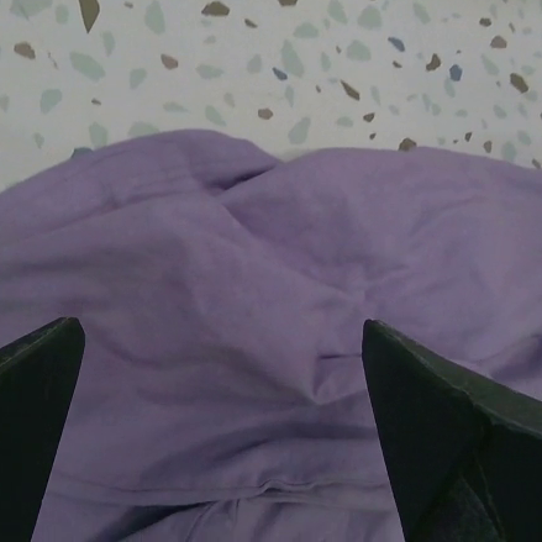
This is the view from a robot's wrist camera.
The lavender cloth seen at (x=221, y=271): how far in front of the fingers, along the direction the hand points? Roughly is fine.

0.07 meters.

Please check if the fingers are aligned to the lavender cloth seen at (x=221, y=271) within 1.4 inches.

no

